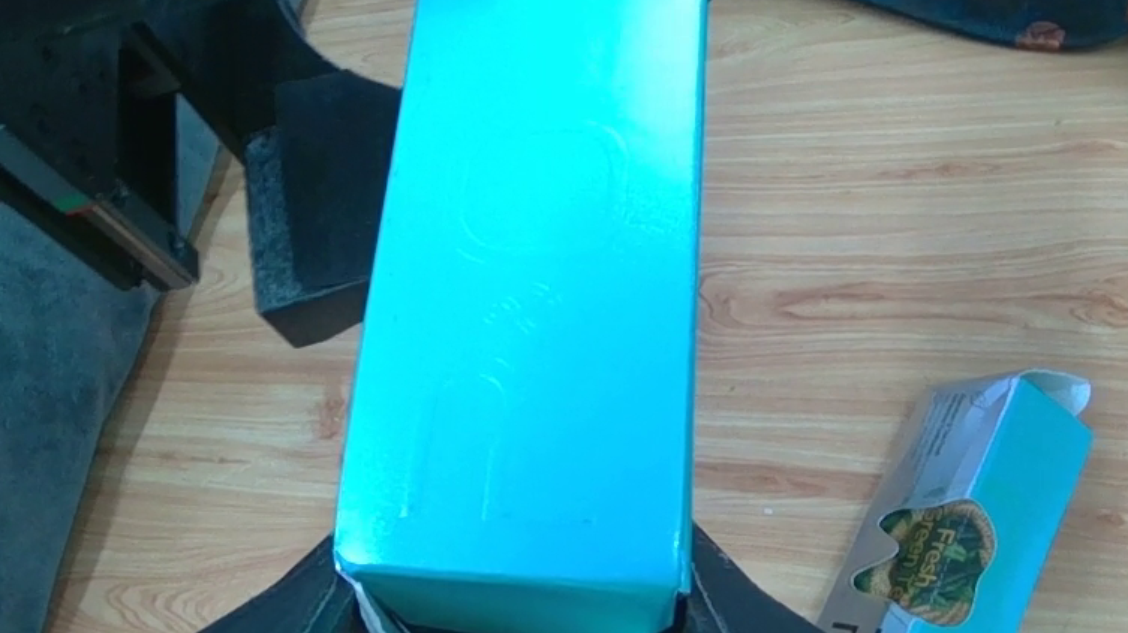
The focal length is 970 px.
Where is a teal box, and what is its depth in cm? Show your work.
Pixel: (517, 464)
Endpoints: (372, 282), (695, 292)
Apparent size = sqrt((695 - 372)^2 + (292 - 282)^2) = 323 px
Actual size: about 3.9 cm
Distance from the camera = focal length * actual size / apparent size = 970 * 3.9 / 323 = 11.7 cm
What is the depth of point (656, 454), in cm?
10.7
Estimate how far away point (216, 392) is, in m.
0.56
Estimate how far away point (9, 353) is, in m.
0.49
